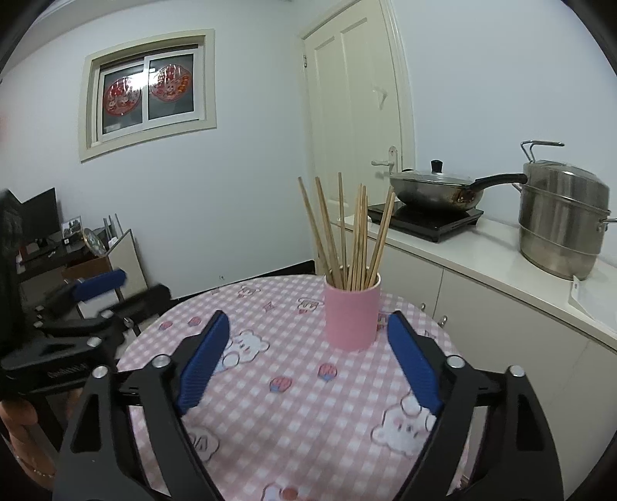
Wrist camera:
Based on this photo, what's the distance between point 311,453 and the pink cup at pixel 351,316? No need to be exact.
That's roughly 7 in.

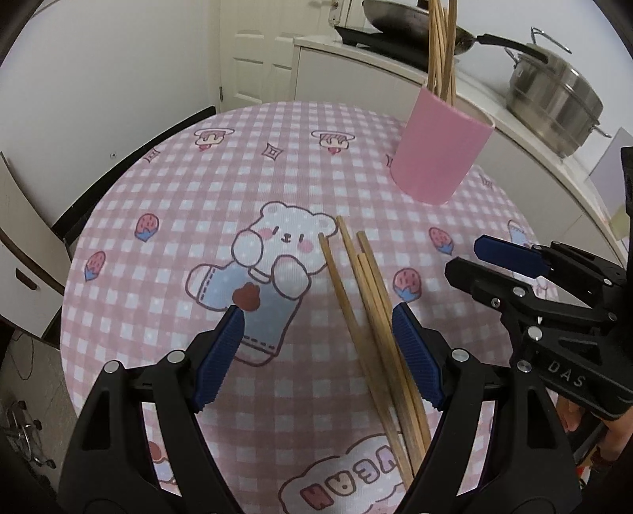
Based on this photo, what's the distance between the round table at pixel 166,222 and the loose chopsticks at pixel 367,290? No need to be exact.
That's roughly 7 in.

